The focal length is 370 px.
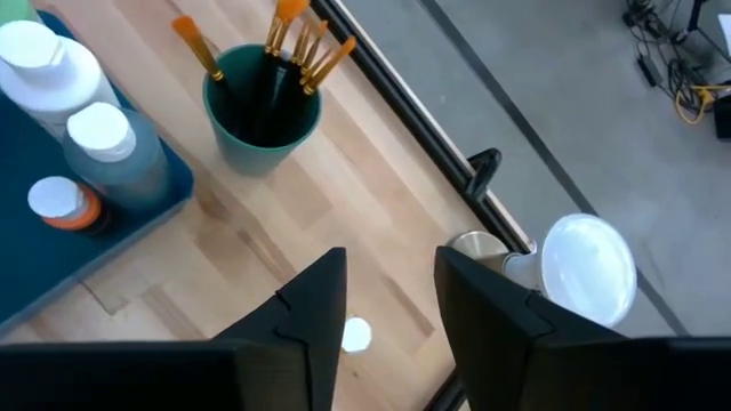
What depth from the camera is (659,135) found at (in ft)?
6.776

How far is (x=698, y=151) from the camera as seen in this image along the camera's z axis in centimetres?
216.6

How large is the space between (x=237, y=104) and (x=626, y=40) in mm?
2603

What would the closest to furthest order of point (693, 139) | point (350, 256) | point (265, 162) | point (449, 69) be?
point (265, 162) < point (350, 256) < point (449, 69) < point (693, 139)

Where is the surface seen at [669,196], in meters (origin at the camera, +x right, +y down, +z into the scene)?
(1.652, -0.029, 1.986)

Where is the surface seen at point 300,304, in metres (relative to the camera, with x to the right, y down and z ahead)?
(-0.012, 0.019, 0.071)

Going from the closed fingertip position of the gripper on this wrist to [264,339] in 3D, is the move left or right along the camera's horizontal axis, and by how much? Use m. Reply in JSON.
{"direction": "left", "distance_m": 0.026}

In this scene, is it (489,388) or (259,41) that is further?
(259,41)

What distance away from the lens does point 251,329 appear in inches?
2.43

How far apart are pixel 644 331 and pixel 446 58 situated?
1561mm

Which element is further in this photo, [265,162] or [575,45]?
[575,45]

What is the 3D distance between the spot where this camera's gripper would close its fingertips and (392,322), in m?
0.315

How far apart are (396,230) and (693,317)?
2224 mm

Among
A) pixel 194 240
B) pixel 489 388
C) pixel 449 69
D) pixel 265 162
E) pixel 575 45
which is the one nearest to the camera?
pixel 489 388

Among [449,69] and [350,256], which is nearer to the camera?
[350,256]

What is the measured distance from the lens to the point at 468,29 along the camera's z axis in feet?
5.642

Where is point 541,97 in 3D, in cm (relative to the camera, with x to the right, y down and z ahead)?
(86.5, -51.0, 179.9)

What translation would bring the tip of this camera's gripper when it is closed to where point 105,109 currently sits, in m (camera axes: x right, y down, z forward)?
(-0.149, -0.068, 0.088)

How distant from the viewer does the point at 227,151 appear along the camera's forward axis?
313mm

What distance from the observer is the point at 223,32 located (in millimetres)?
401

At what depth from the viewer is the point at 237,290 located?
1.161 ft

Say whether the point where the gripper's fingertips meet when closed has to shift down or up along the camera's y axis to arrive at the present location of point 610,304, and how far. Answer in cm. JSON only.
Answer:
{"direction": "down", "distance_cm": 6.4}

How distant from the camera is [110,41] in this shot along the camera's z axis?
358 mm

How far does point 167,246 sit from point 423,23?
159.0 cm

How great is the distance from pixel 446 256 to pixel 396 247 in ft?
1.078

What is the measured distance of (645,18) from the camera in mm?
2198

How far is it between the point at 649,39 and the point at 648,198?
3.401 feet
